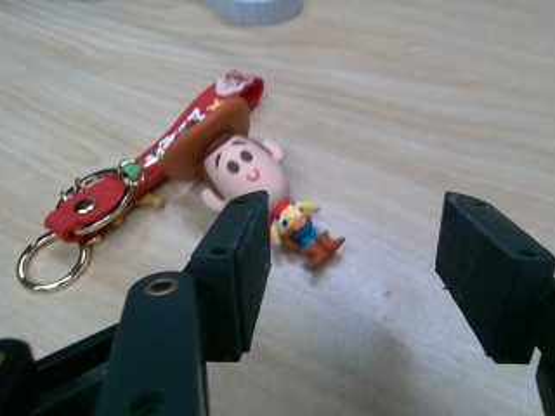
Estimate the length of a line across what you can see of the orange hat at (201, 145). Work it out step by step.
True span ≈ 4.0 cm
Opposite edges: (171, 178), (243, 100)
Apparent span = √((243 - 171)² + (178 - 100)²) = 106 px
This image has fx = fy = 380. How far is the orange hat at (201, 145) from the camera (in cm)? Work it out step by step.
Distance = focal length × true span / apparent span = 380 × 4.0 / 106 = 14.3 cm
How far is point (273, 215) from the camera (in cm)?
13.6
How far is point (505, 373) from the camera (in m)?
0.12
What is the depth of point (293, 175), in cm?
16.3
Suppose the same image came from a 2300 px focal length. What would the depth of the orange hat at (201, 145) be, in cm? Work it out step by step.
Distance = focal length × true span / apparent span = 2300 × 4.0 / 106 = 86.8 cm
